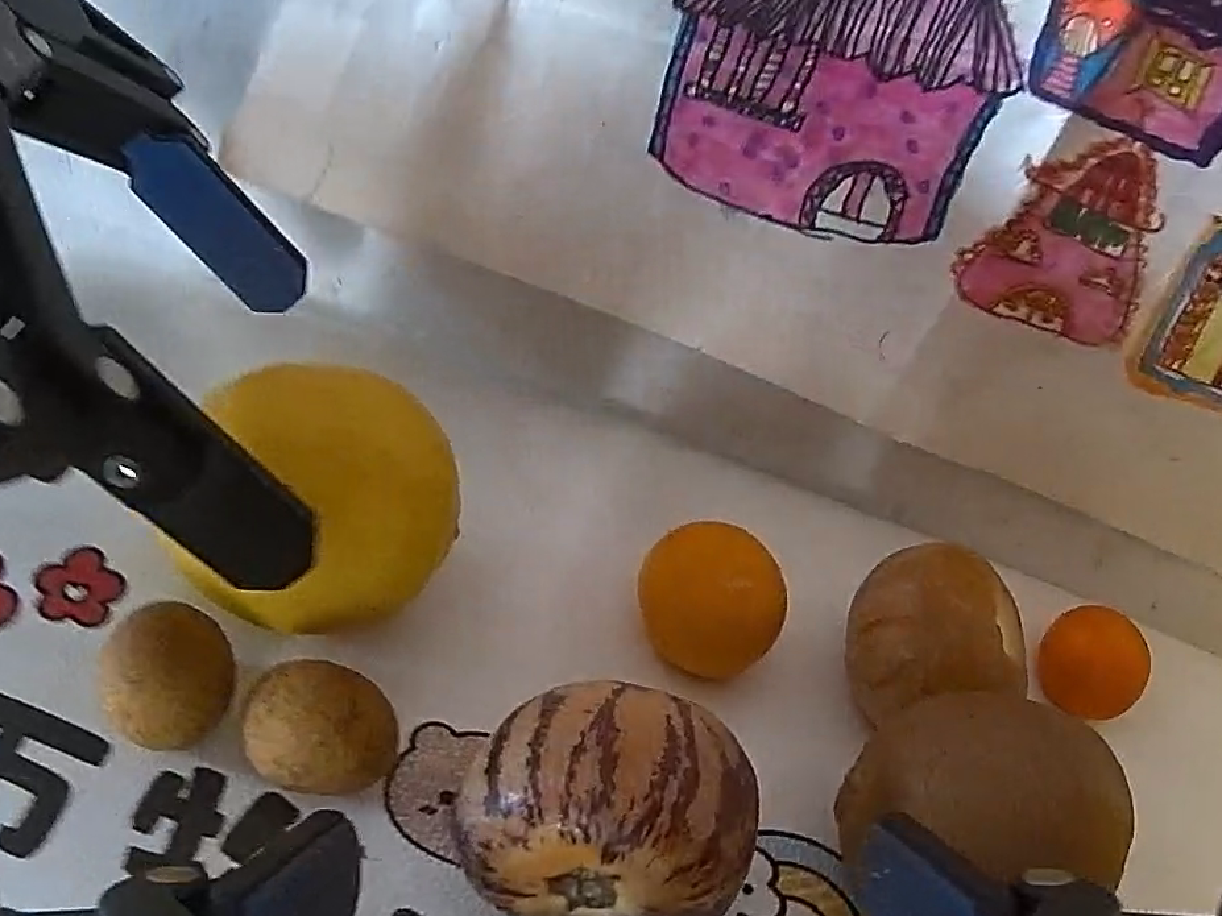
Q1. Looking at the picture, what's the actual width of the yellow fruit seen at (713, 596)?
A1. That'd be about 1.3 inches.

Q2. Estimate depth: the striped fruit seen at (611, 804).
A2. The striped fruit seen at (611, 804) sits about 6.0 inches away.

